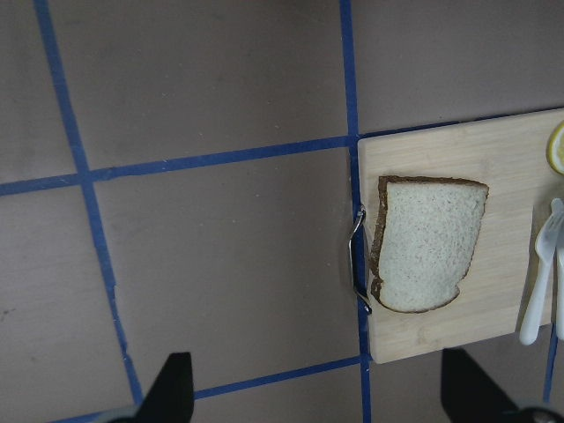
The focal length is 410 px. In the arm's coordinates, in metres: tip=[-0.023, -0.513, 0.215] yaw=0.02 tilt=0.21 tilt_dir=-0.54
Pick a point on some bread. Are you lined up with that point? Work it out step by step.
Bread: at (429, 216)
Going straight down, the gripper lands at: (252, 220)
Gap right in the image ~ 0.163 m
Gap up in the image ~ -0.001 m
Image right, in the arm's axes = (cos(yaw), sin(yaw)) = (cos(0.02), sin(0.02)) = (1.000, 0.020)
Image up, in the arm's axes = (-sin(yaw), cos(yaw)) = (-0.020, 1.000)
Move = gap right * image right + gap up * image up = 0.163 * (1.000, 0.020) + (-0.001) * (-0.020, 1.000) = (0.163, 0.002) m
New position = tip + move = (-0.023, -0.513) + (0.163, 0.002) = (0.140, -0.511) m
Distance to move = sqrt(0.163**2 + 0.002**2) = 0.163 m
Lined up (within 0.02 m)? 0.163 >= 0.02, so no
